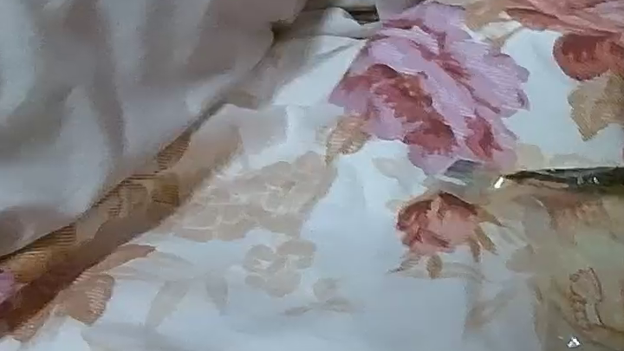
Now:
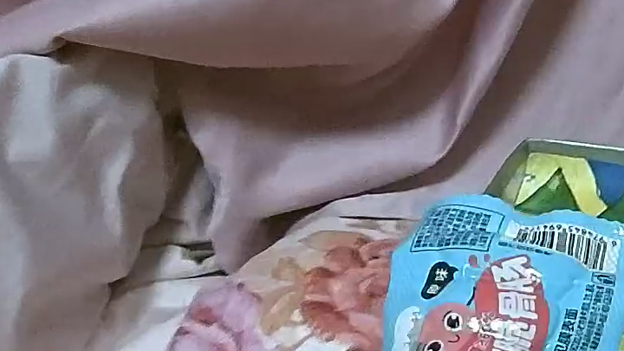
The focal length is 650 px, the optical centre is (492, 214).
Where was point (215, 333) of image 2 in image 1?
[415, 34]
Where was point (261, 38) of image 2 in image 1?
out of view
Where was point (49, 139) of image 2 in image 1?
out of view
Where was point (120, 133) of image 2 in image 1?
out of view
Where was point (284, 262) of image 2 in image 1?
out of view
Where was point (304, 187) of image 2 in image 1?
out of view
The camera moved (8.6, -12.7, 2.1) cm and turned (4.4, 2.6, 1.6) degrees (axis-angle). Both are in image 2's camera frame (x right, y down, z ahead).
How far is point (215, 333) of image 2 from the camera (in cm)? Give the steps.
Same point in image 1: (415, 34)
Lens distortion: too large to triangulate
Depth by eye ~ 31.0 cm
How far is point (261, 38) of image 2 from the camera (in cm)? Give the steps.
Same point in image 1: out of view, so can't triangulate
Depth by eye ~ 34.5 cm
